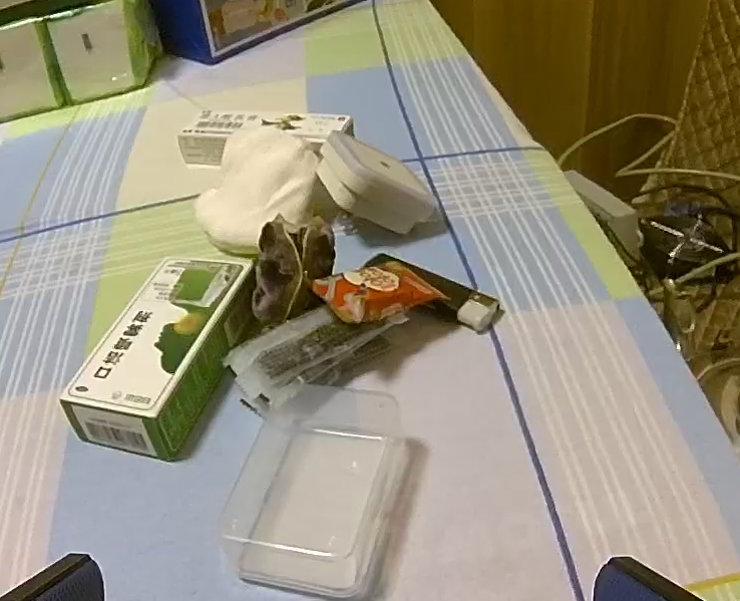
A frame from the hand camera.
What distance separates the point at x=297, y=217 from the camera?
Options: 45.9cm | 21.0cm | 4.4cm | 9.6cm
45.9cm
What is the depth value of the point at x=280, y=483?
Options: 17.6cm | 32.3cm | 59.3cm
32.3cm
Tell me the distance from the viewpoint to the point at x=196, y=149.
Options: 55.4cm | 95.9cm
55.4cm
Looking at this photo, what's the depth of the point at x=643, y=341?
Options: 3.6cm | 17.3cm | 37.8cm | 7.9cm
37.8cm
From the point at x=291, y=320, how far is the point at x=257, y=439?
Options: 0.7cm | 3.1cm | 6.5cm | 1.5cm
6.5cm
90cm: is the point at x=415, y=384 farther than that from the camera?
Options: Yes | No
No
